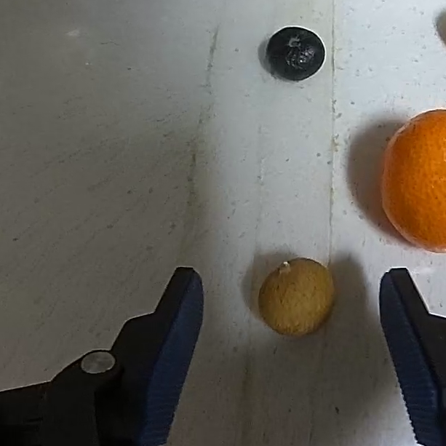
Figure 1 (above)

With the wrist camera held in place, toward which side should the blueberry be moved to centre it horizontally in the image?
left
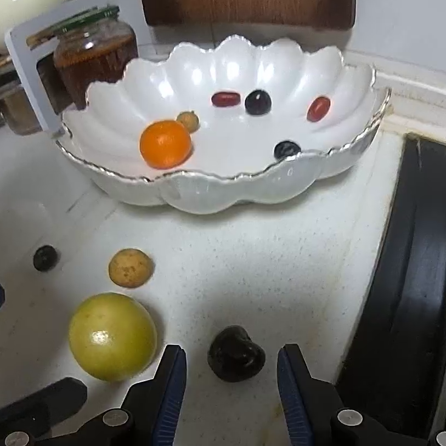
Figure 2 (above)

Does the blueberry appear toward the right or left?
left
